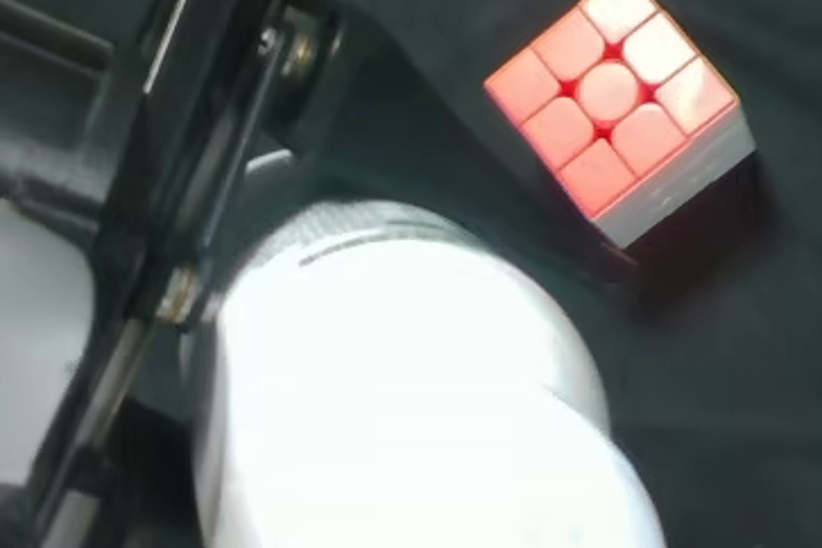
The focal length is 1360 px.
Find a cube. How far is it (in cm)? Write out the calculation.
Pixel: (630, 116)
Endpoints: (550, 169), (697, 52)
Size in the image = sqrt((697 - 550)^2 + (169 - 52)^2) = 188 px
Physical size: about 5.6 cm
Depth = focal length * physical size / size in the image = 1360 * 5.6 / 188 = 40.5 cm
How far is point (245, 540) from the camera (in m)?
0.166
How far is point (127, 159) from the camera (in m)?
0.175
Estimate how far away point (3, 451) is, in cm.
14.5
